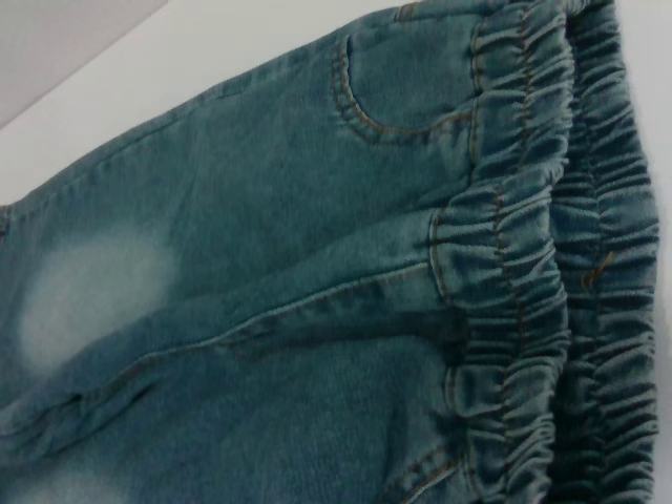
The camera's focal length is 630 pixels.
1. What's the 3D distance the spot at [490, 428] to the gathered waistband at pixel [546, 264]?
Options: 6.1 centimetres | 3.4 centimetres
6.1 centimetres
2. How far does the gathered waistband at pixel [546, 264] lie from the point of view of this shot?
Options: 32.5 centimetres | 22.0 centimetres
22.0 centimetres
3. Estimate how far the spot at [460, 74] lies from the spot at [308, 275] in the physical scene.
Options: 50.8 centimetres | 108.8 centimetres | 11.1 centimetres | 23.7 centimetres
11.1 centimetres
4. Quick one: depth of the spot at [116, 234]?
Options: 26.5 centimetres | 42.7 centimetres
42.7 centimetres
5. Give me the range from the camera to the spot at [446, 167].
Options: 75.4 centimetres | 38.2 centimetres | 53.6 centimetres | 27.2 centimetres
27.2 centimetres
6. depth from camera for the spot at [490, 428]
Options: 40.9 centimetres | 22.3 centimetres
22.3 centimetres
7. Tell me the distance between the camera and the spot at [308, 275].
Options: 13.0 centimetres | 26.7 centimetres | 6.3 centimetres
26.7 centimetres
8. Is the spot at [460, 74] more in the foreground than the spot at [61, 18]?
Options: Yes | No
Yes
